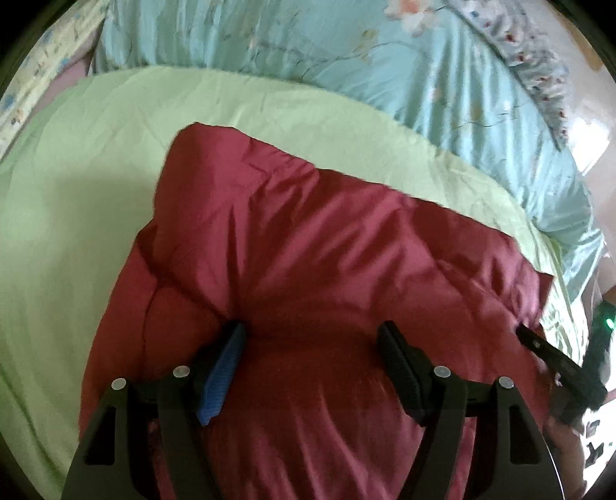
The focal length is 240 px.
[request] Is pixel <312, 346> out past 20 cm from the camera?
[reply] No.
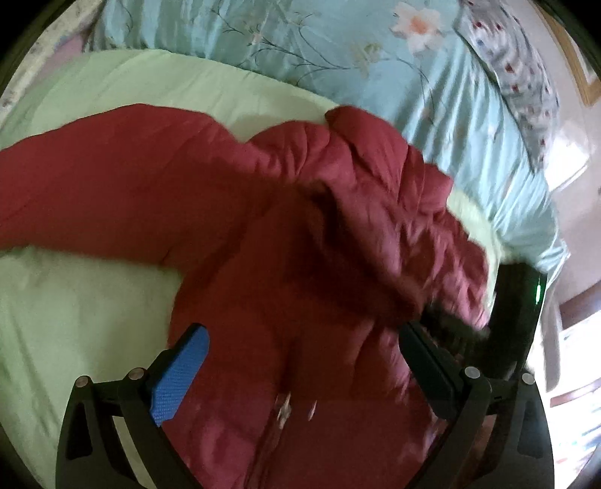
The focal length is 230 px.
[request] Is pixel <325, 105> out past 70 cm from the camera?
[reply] No.
